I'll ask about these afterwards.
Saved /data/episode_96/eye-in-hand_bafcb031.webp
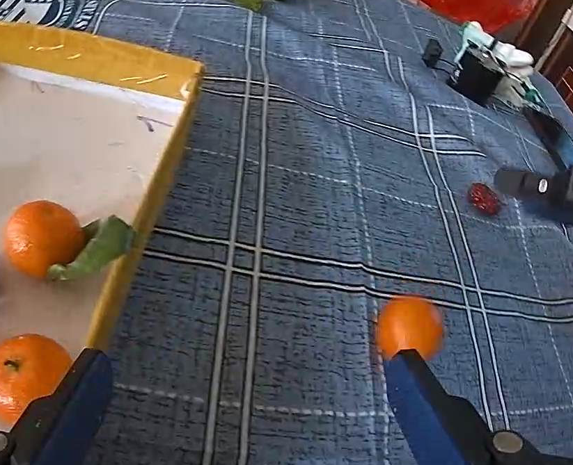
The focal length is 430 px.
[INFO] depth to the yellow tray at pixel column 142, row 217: 172 mm
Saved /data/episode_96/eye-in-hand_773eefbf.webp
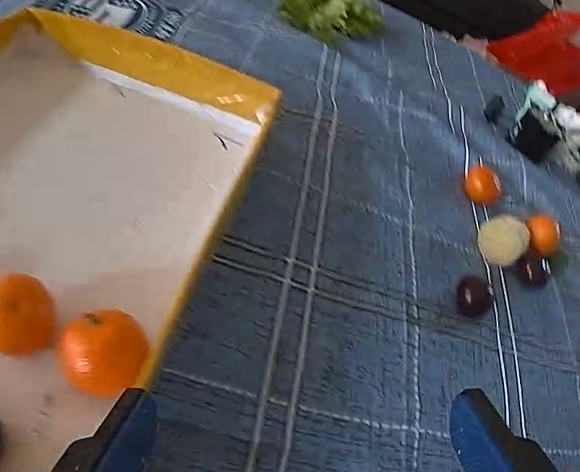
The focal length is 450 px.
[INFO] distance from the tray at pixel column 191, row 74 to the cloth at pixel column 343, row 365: 223 mm
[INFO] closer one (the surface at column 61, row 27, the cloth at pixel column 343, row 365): The cloth at pixel column 343, row 365
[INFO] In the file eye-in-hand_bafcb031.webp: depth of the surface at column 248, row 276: 221 mm
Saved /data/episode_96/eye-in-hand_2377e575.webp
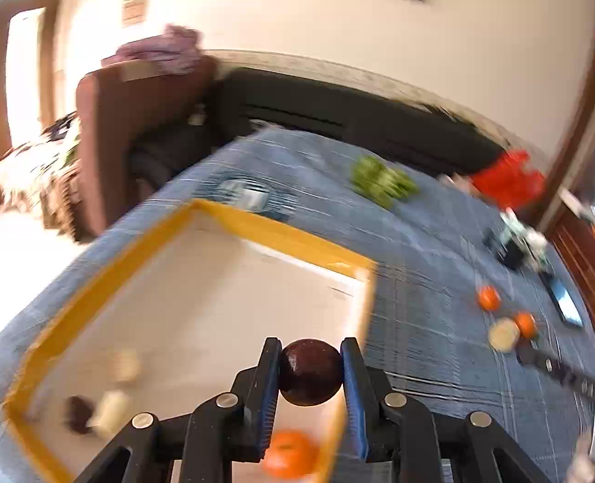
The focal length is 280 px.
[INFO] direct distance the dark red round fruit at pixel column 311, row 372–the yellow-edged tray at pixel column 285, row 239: 238 mm
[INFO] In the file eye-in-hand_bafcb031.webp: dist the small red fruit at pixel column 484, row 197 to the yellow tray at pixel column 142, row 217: 272 mm
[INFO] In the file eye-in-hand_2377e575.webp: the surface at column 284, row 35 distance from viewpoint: 1436 mm
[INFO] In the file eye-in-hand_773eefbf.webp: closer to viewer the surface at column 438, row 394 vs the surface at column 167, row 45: The surface at column 438, row 394
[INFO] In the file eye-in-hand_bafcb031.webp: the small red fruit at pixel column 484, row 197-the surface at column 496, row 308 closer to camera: The surface at column 496, row 308
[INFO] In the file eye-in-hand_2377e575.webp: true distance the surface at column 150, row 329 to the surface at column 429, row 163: 1548 mm
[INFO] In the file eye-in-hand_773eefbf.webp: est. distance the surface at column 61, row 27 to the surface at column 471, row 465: 370 mm
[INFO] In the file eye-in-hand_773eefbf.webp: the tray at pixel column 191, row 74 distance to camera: 302 mm
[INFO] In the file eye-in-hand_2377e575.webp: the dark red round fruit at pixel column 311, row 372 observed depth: 95 mm
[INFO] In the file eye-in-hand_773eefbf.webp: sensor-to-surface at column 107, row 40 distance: 294 mm
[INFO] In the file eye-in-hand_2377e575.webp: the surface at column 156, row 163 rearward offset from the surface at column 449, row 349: 892 mm
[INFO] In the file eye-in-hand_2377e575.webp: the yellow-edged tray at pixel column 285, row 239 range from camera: 327 mm
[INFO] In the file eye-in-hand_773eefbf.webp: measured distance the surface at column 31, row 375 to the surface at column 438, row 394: 212 mm
